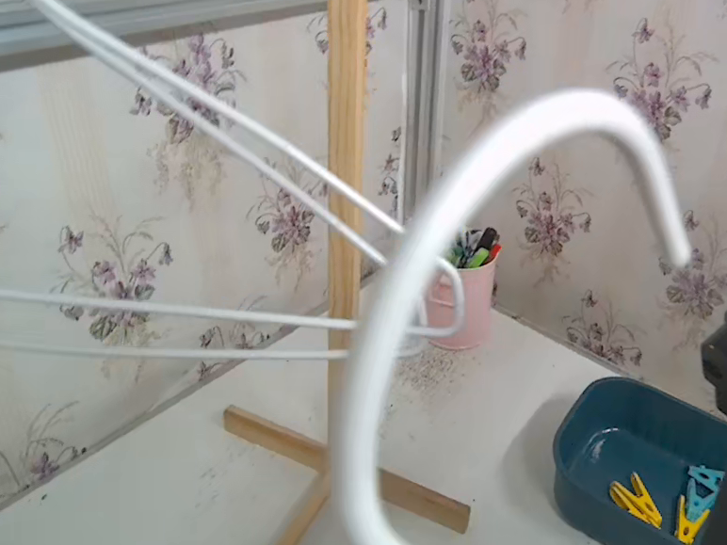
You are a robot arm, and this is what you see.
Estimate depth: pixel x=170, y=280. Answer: 73.0 centimetres.
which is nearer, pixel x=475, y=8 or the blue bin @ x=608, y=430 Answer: The blue bin @ x=608, y=430.
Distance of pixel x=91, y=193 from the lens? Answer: 63.8 centimetres.
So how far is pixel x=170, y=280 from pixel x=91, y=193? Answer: 12.6 centimetres.
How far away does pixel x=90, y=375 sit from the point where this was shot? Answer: 69.9 centimetres.
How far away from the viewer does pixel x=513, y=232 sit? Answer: 88.6 centimetres.
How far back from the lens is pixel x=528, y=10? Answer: 74.1 centimetres.
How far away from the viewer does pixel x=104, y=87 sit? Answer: 60.9 centimetres.
